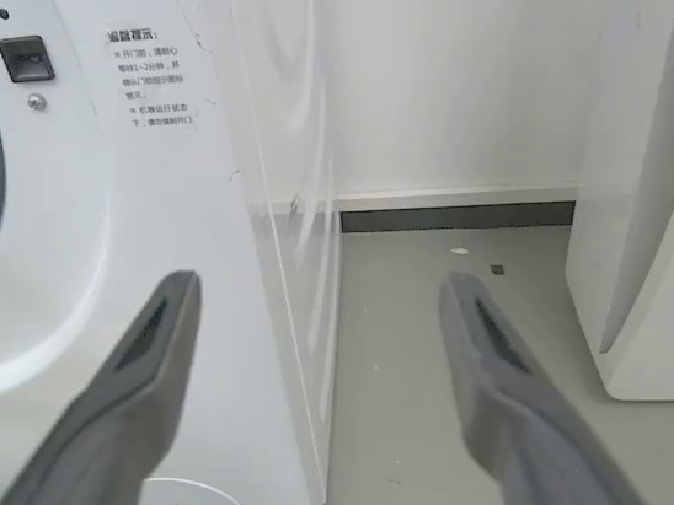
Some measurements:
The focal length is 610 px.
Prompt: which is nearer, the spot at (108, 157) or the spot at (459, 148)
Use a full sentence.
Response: Of the two, the spot at (108, 157) and the spot at (459, 148), the one nearest the camera is the spot at (108, 157).

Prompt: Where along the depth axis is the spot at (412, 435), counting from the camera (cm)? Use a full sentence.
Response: Relative to the camera, the spot at (412, 435) sits at a depth of 66.5 centimetres.

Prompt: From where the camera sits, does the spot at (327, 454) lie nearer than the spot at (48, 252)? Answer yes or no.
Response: No

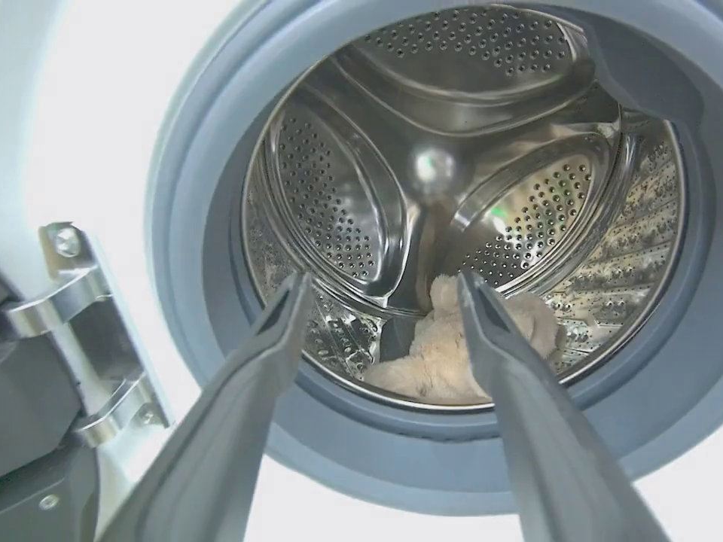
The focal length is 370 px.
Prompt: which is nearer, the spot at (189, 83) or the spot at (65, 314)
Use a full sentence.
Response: Of the two, the spot at (189, 83) and the spot at (65, 314), the one nearest the camera is the spot at (189, 83).

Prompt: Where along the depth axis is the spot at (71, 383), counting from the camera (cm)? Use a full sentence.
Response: Relative to the camera, the spot at (71, 383) sits at a depth of 21.1 centimetres.

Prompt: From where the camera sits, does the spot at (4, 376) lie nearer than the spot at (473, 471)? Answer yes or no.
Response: Yes

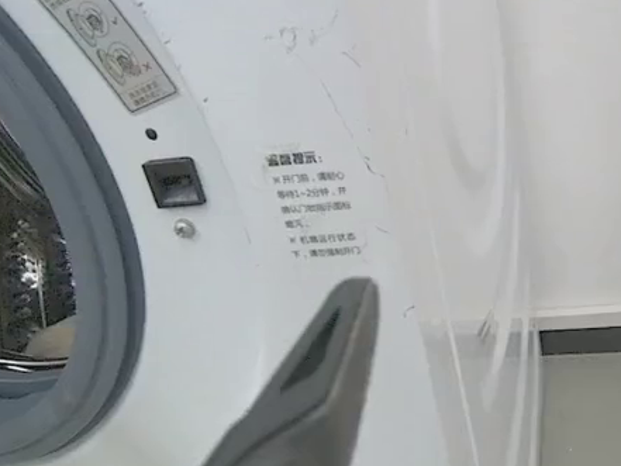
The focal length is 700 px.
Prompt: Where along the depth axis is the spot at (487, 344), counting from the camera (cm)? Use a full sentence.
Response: Relative to the camera, the spot at (487, 344) sits at a depth of 47.2 centimetres.

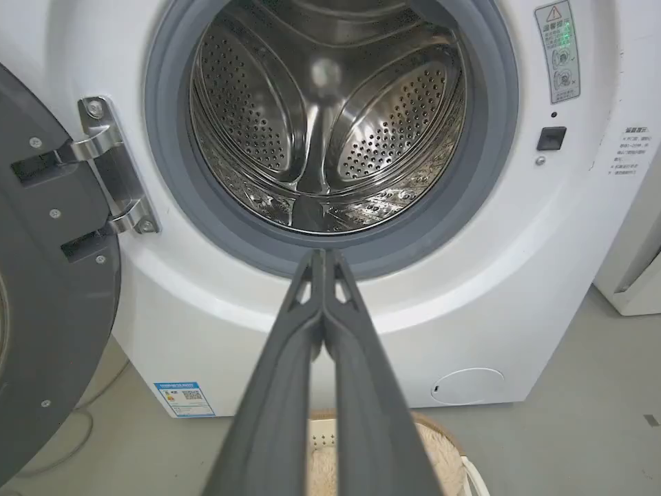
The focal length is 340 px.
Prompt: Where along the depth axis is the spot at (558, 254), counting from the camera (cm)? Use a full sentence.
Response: Relative to the camera, the spot at (558, 254) sits at a depth of 36.9 centimetres.

